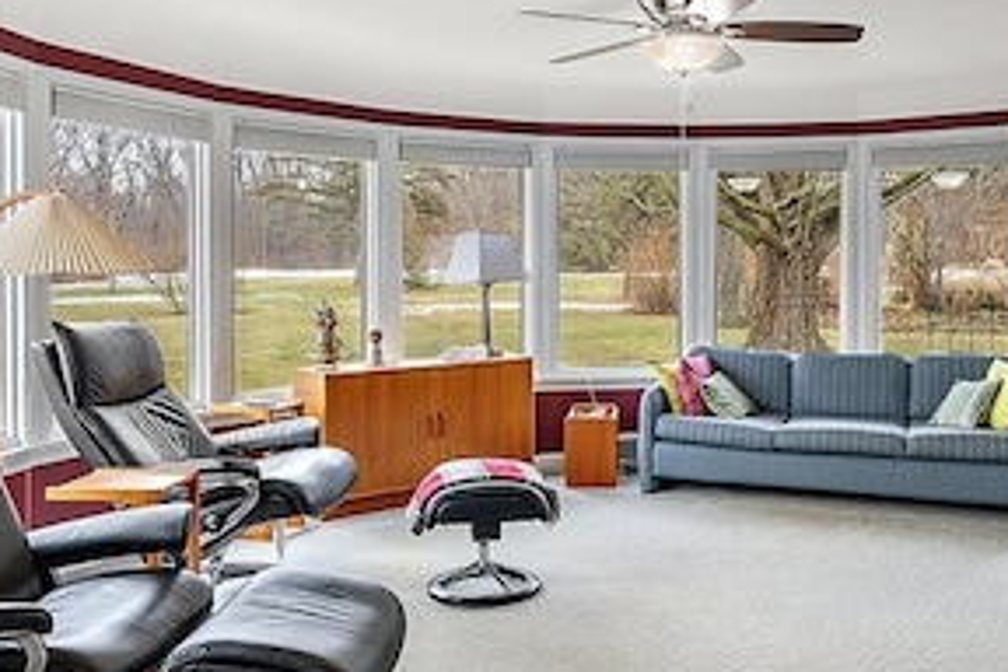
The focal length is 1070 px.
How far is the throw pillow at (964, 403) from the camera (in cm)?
575.4
